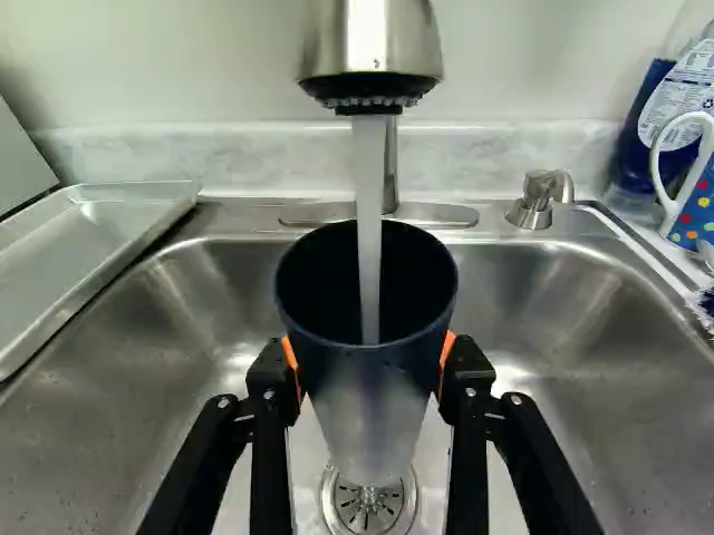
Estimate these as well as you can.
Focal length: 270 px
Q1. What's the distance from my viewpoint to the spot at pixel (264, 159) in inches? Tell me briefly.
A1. Close to 15.3 inches.

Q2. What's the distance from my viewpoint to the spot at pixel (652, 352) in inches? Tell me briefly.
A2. Close to 9.4 inches.

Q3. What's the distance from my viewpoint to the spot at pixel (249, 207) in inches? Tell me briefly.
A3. Close to 15.1 inches.

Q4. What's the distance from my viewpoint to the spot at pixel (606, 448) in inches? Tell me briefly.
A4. Close to 10.7 inches.

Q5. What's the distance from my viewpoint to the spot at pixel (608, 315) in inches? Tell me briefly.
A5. Close to 11.1 inches.

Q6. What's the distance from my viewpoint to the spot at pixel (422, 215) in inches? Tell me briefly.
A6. Close to 13.3 inches.

